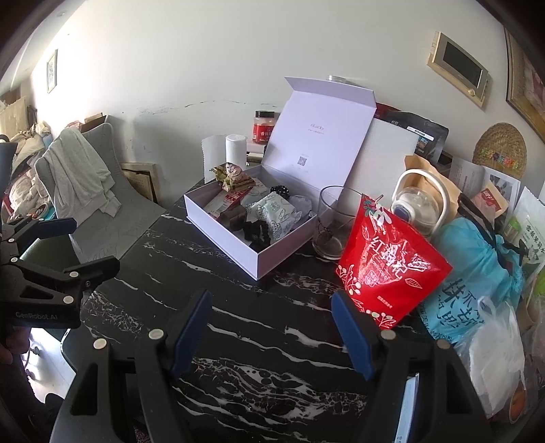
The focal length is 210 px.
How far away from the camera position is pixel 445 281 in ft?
0.697

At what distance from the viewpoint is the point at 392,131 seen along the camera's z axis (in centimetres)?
33.6

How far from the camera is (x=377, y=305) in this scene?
0.259 metres

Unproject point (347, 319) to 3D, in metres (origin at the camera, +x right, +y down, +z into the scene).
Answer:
(0.036, 0.039, 0.088)

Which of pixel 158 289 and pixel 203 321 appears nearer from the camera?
pixel 203 321

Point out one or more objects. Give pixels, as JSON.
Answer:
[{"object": "blue bag", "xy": [477, 273]}]

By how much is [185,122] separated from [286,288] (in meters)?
0.762

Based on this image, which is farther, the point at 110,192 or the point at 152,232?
the point at 110,192

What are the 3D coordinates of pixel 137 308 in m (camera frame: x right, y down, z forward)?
(-0.211, 0.113, 0.271)

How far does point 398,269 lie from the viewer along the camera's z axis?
22.3 cm

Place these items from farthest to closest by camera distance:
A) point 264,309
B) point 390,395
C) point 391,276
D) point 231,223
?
point 231,223
point 264,309
point 391,276
point 390,395

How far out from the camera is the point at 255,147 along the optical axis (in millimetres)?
647

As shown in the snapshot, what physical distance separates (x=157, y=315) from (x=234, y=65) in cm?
74.4

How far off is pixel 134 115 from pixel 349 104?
0.954 m

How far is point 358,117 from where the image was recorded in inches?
14.62

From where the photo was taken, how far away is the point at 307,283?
1.105 feet

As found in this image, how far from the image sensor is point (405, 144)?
0.325 meters
